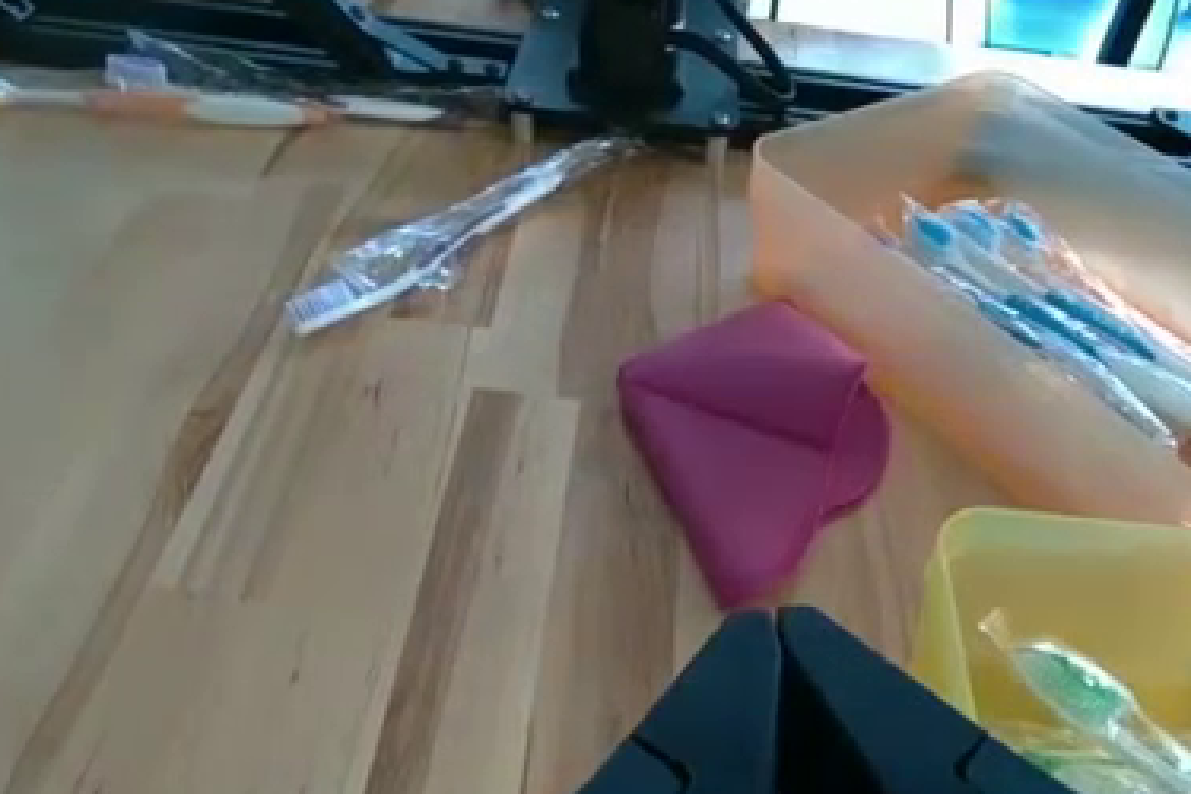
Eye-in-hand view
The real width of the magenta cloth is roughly 90 mm.
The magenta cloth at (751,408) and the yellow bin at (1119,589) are 153 mm apart.
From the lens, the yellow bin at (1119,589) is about 320 mm away.
